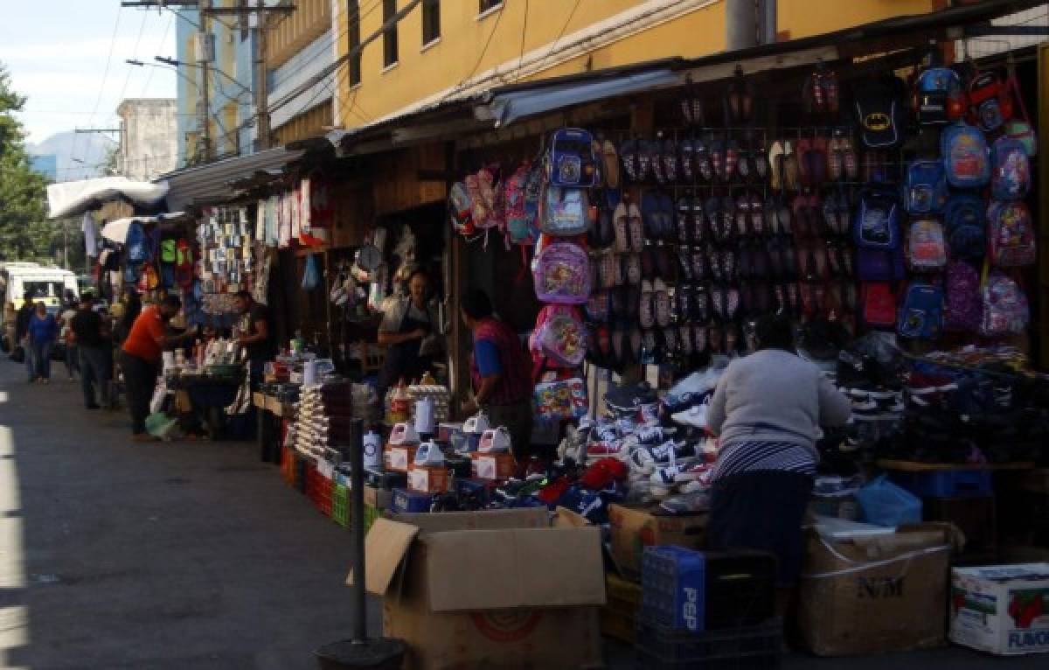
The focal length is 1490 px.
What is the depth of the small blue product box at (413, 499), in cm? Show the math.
Endpoints: (392, 503), (434, 503)
Actual size ≈ 28.1 cm
Apparent size = 434 − 392 = 42 px
Distance = focal length × actual size ÷ apparent size = 1490 × 28.1 ÷ 42 = 996.9 cm
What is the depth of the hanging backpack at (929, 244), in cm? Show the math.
Endpoints: (926, 219), (926, 270)
Actual size ≈ 34.3 cm
Apparent size = 270 − 219 = 51 px
Distance = focal length × actual size ÷ apparent size = 1490 × 34.3 ÷ 51 = 1002.1 cm
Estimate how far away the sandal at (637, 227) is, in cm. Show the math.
Endpoints: (632, 202), (637, 251)
Actual size ≈ 33.5 cm
Apparent size = √((637 − 632)² + (251 − 202)²) = 49 px
Distance = focal length × actual size ÷ apparent size = 1490 × 33.5 ÷ 49 = 1018.7 cm
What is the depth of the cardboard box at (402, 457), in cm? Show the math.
Endpoints: (384, 456), (414, 456)
Actual size ≈ 22.1 cm
Apparent size = 414 − 384 = 30 px
Distance = focal length × actual size ÷ apparent size = 1490 × 22.1 ÷ 30 = 1097.6 cm
